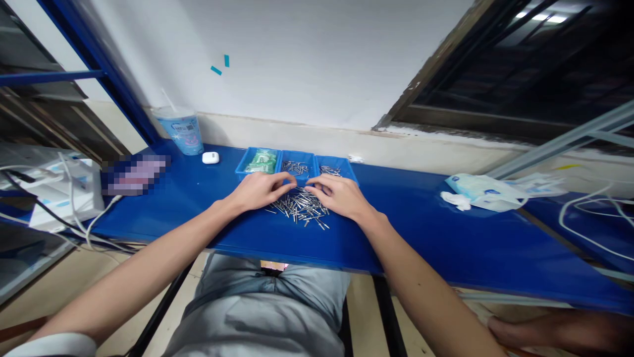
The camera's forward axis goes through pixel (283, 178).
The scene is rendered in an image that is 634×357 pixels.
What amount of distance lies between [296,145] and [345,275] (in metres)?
0.540

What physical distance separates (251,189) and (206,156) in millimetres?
256

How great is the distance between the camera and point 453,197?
410 mm

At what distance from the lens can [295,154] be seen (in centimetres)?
46.3

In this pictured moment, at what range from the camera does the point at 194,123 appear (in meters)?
0.392

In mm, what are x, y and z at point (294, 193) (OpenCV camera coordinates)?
(27, 49, 375)

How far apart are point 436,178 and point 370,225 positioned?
44.4cm

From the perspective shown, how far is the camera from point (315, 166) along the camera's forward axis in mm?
400

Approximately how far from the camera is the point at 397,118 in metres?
0.453

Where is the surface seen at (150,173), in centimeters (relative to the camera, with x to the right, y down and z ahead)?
(-33.4, -1.5, 39.3)

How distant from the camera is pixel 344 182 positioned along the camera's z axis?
0.926 ft

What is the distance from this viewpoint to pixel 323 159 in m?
0.452

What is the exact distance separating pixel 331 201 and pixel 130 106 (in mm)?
609

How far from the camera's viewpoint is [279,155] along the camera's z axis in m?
0.427

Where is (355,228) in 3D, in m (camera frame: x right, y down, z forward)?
(0.147, 0.138, 0.319)

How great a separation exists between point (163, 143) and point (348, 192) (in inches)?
23.45

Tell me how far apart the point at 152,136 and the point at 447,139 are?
90.2cm

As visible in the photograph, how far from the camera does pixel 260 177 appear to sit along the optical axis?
0.916 feet
